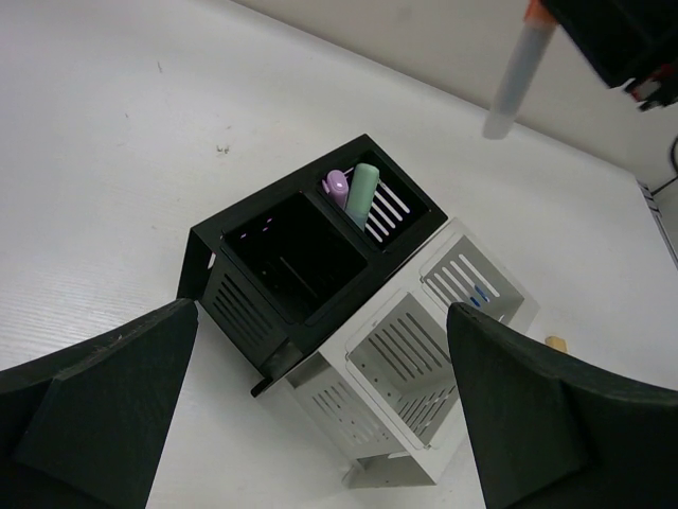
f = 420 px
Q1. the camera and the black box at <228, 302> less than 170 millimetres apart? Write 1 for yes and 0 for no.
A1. 0

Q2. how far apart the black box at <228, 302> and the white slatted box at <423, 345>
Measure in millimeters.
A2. Around 151 millimetres

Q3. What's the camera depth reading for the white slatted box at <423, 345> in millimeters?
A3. Around 319 millimetres

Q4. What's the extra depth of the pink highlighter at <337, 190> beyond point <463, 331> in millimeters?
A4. Around 181 millimetres

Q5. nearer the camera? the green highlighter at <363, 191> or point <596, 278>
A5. The green highlighter at <363, 191>

